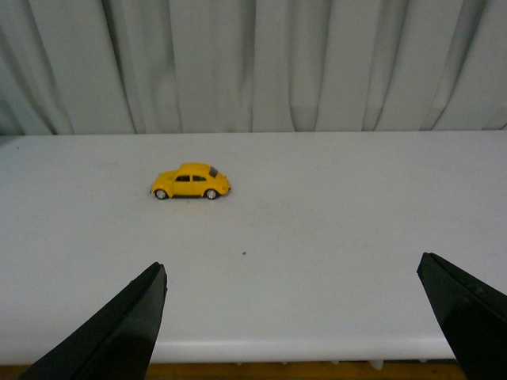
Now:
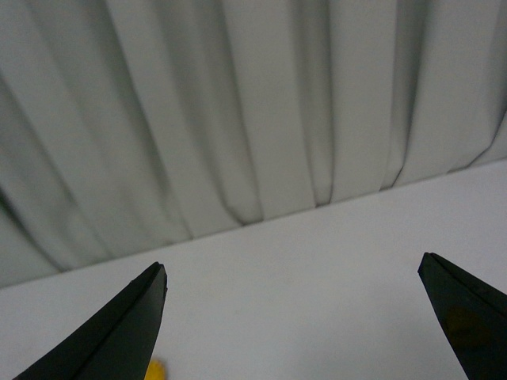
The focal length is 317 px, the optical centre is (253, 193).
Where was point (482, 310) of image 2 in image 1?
on the gripper
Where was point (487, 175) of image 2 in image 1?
out of view
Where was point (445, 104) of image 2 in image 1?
out of view
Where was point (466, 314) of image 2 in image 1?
on the gripper
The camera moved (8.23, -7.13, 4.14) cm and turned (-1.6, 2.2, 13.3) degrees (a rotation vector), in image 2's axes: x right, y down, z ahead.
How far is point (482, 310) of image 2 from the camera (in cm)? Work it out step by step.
In image 1: it moves with the camera, so can't triangulate
Depth ~ 7.5 cm
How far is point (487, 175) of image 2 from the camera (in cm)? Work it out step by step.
In image 1: out of view, so can't triangulate
Depth ~ 56.2 cm
